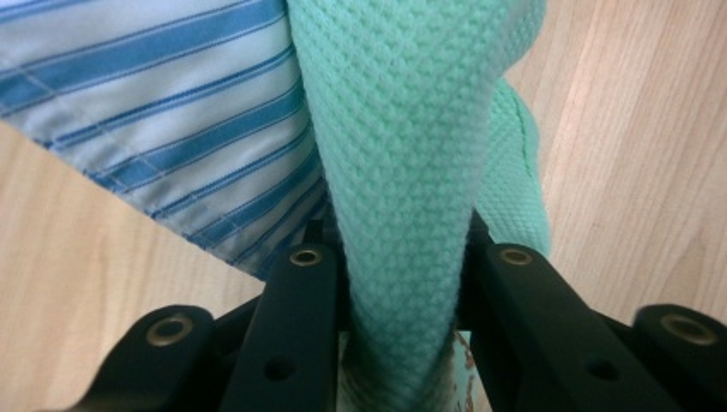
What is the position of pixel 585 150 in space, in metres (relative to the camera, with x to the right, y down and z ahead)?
(0.088, -0.022, 0.147)

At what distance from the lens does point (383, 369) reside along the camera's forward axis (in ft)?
0.251

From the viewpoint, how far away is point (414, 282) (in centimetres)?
7.2

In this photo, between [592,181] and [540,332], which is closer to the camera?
[540,332]

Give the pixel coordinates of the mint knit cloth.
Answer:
(403, 172)

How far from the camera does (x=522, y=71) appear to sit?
150mm

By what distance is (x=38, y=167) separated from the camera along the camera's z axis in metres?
0.167

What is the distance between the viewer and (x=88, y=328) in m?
0.163

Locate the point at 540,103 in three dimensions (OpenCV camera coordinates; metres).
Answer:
(0.071, -0.041, 0.149)

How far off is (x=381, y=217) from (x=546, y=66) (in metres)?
0.121

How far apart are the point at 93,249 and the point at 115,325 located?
1.37 inches

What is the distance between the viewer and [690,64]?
5.73 inches

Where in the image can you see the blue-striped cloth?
[155,110]

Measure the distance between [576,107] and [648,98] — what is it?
0.091 feet

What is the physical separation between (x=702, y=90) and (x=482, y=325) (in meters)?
0.147

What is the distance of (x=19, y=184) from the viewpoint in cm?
16.7

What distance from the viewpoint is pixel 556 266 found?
147 millimetres

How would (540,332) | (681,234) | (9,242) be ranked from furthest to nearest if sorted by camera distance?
1. (9,242)
2. (681,234)
3. (540,332)

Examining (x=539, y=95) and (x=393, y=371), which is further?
(x=539, y=95)
